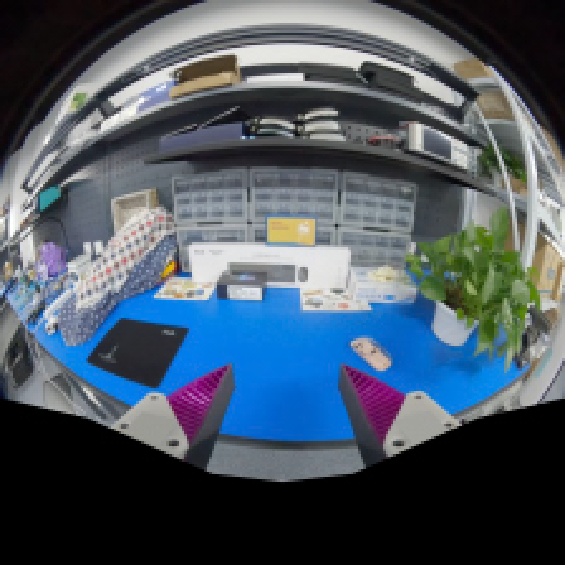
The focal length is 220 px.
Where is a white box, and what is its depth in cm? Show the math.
Position in the image: (321, 266)
Opposite edges: (189, 260), (348, 269)
Size in the image = sqrt((348 - 189)^2 + (269 - 260)^2) = 159 px
Real size: about 54.1 cm
Depth = focal length * real size / size in the image = 220 * 54.1 / 159 = 74.9 cm
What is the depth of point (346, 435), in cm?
28.3
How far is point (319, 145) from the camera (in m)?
0.466
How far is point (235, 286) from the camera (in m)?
0.645
